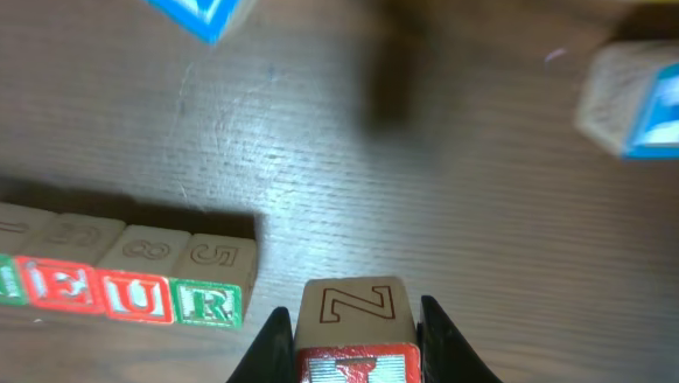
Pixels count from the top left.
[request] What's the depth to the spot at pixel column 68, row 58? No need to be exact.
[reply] 14 cm
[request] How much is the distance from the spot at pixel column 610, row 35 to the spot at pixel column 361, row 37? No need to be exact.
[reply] 9 cm
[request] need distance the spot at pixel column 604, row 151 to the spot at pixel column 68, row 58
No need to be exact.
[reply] 21 cm
